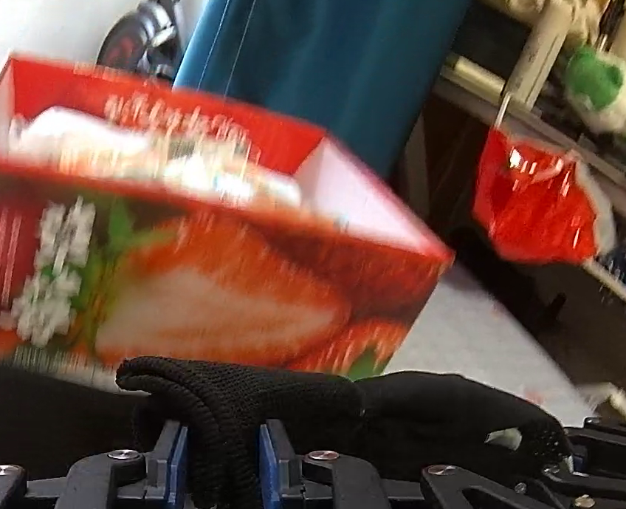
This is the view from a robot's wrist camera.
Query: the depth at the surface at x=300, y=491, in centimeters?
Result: 9.7 centimeters
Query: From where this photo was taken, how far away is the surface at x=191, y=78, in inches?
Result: 23.4 inches
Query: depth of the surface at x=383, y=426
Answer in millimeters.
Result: 171 millimeters
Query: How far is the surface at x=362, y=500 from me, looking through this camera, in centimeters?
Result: 8.5 centimeters
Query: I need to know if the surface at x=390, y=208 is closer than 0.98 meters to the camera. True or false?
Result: True
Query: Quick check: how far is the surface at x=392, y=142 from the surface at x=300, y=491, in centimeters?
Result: 61.5 centimeters
